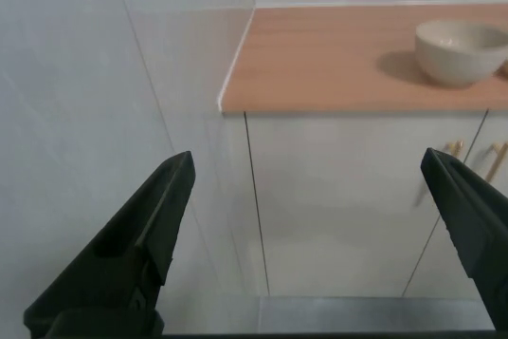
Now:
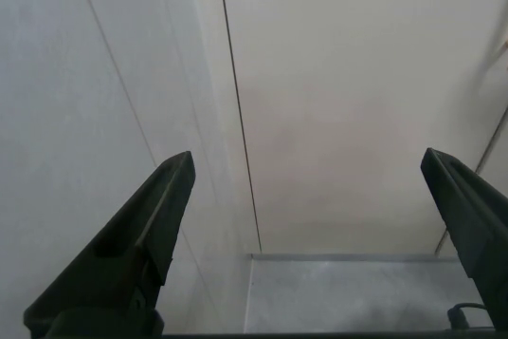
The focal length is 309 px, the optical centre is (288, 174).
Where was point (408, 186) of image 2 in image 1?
[376, 256]
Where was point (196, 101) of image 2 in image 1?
[233, 230]
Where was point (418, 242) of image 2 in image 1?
[387, 289]
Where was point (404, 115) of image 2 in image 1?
[368, 219]
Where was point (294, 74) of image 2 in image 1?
[294, 199]
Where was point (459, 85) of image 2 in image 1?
[403, 205]
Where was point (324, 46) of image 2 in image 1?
[313, 187]
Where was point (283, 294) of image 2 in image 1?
[286, 325]
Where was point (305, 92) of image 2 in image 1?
[301, 208]
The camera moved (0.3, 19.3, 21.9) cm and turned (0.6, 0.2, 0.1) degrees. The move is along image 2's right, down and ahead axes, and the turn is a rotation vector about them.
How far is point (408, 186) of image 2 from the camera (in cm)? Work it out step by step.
Same point in image 1: (376, 256)
Lens distortion: small
Corrected for the turn = (376, 256) rotated by (-0.6, -0.2, -0.1) degrees = (375, 259)
Shift in y = 259 − 186 = 73 px
Pixels from centre = 259 − 174 = 85 px
Depth = (focal length × move down − pixels from centre × move ahead) / shift = (309 × 19.3 − 85 × 21.9) / 73 = (5963.7 − 1861.5) / 73 = 4102.2 / 73 = 56.2 cm
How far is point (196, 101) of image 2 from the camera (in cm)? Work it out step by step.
Same point in image 1: (233, 230)
Lens distortion: small
Corrected for the turn = (233, 230) rotated by (-0.6, -0.2, -0.1) degrees = (232, 233)
Shift in y = 233 − 101 = 132 px
Pixels from centre = 233 − 174 = 59 px
Depth = (focal length × move down − pixels from centre × move ahead) / shift = (309 × 19.3 − 59 × 21.9) / 132 = (5963.7 − 1292.1) / 132 = 4671.6 / 132 = 35.4 cm
